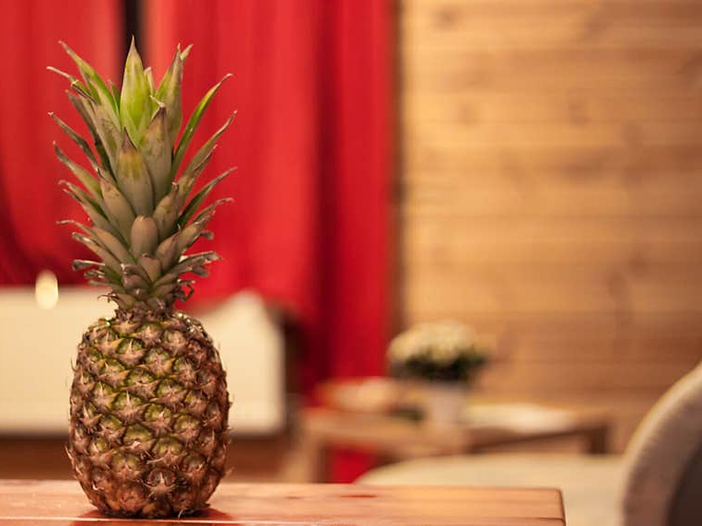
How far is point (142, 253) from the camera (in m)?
0.94
